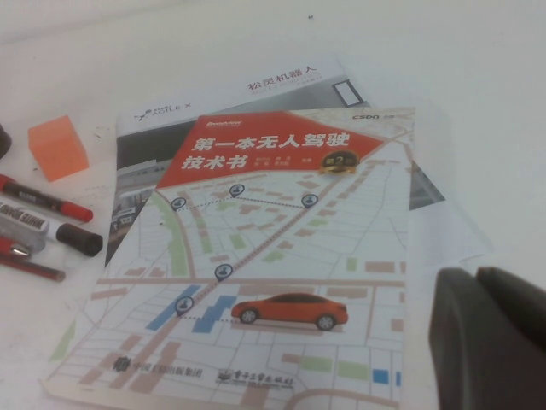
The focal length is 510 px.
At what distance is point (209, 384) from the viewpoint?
24.4 cm

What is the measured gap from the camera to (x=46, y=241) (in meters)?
0.379

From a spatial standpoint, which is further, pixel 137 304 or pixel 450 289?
pixel 137 304

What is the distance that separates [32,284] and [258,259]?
0.524ft

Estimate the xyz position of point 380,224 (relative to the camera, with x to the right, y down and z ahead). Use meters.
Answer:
(0.066, 0.008, 0.301)

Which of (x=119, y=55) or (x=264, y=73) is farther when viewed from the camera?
(x=119, y=55)

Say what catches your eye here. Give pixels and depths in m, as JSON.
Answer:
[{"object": "map book", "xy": [257, 273], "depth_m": 0.290}]

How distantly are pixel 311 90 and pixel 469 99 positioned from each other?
13.3 cm

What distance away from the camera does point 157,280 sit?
0.303 metres

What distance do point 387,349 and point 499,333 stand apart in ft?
0.531

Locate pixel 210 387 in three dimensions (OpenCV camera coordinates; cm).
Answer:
(-2.6, 8.3, 24.3)

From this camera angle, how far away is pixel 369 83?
45.5 cm

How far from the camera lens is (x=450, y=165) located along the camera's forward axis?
0.350 m

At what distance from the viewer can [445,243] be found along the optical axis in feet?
0.981

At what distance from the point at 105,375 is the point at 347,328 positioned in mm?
125

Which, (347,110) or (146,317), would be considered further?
(347,110)

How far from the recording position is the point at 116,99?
1.761 ft

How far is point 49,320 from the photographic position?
31.7 cm
